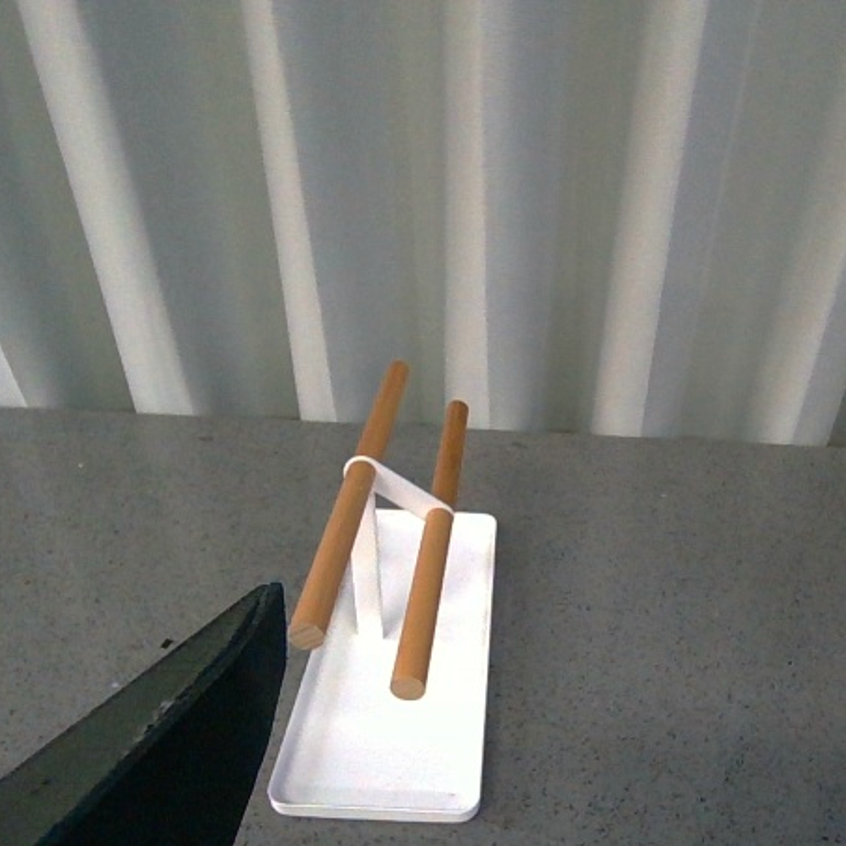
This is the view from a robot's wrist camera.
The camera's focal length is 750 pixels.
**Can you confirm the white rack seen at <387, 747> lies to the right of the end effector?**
no

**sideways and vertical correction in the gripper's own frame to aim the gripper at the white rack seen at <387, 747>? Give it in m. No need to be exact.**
Move 0.08 metres to the left and 0.27 metres down.

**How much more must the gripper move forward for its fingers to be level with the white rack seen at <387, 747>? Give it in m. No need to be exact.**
The white rack seen at <387, 747>: 0.19 metres.

